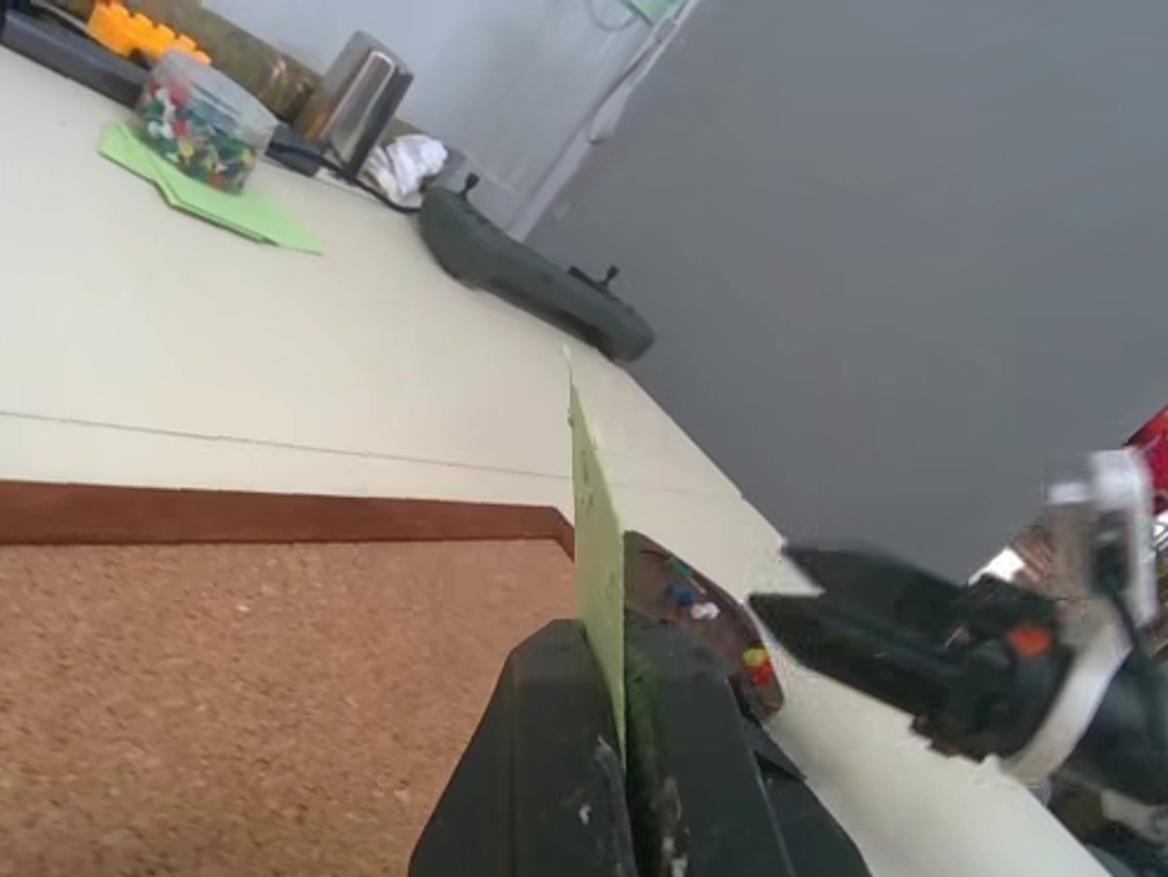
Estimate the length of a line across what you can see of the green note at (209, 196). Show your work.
Actual size ≈ 11.3 cm
Edges: (102, 141), (319, 253)
Size in the image = √((319 − 102)² + (253 − 141)²) = 244 px
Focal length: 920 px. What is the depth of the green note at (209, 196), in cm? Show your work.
Depth = focal length × actual size ÷ size in the image = 920 × 11.3 ÷ 244 = 42.6 cm
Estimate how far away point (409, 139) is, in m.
0.708
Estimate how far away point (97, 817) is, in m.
0.153
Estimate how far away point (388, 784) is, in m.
0.204
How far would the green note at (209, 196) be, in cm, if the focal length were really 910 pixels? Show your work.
Depth = focal length × actual size ÷ size in the image = 910 × 11.3 ÷ 244 = 42.1 cm
